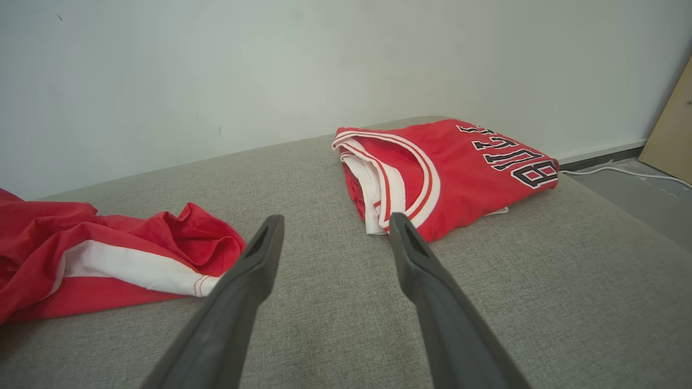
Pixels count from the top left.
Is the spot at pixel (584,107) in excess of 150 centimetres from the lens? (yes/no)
no
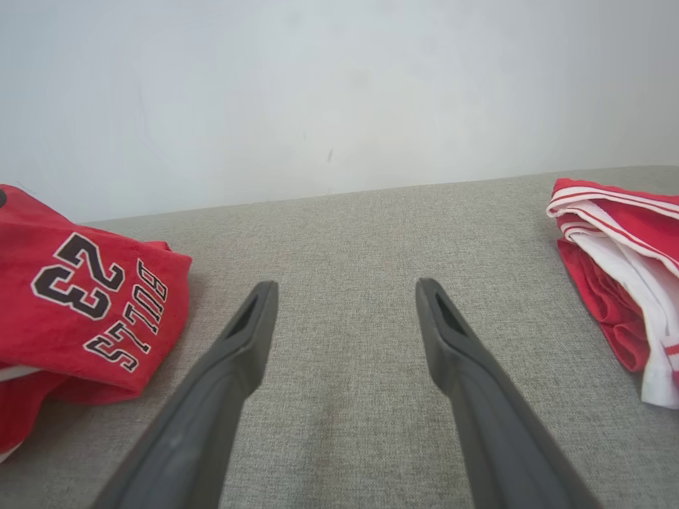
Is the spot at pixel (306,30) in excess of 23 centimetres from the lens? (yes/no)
yes
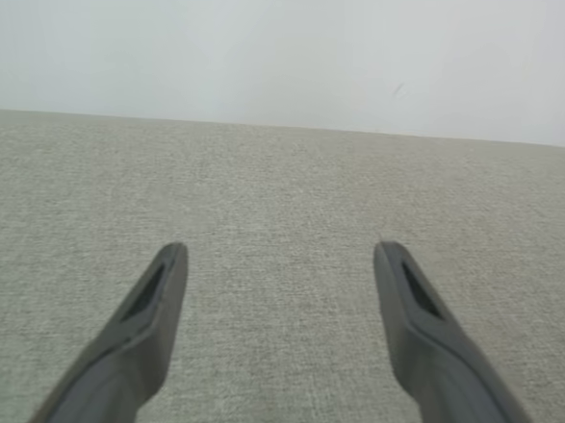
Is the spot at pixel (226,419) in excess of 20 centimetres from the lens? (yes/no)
no
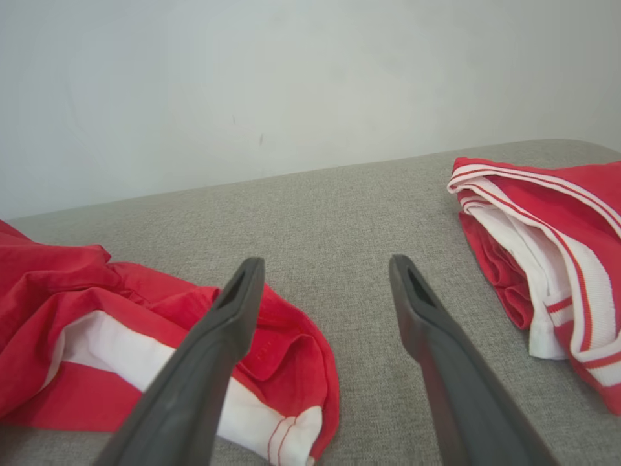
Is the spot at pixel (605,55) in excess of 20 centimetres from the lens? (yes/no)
yes
